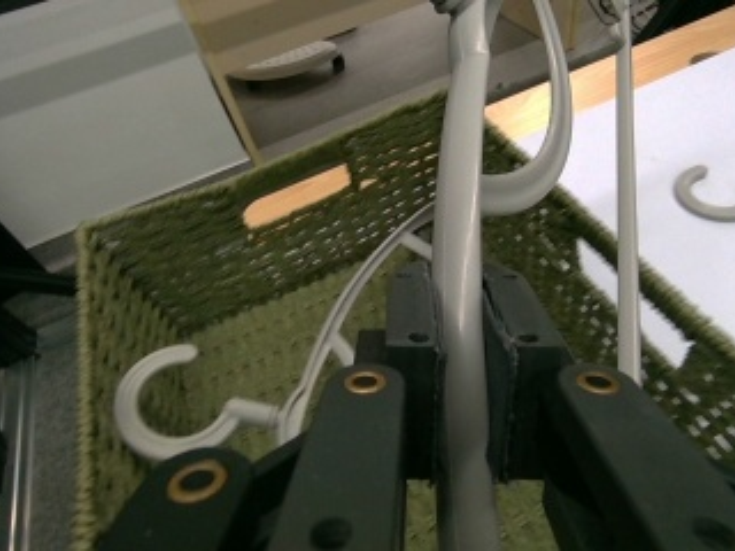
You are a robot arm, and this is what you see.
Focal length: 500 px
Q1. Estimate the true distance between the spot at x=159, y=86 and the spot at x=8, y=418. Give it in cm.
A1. 83.9

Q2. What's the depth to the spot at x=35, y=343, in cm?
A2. 127.1

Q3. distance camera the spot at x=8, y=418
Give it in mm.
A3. 1148

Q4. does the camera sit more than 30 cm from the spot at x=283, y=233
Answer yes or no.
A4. Yes

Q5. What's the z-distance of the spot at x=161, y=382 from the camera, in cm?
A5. 32.3

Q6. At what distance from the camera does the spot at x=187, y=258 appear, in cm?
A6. 35.2

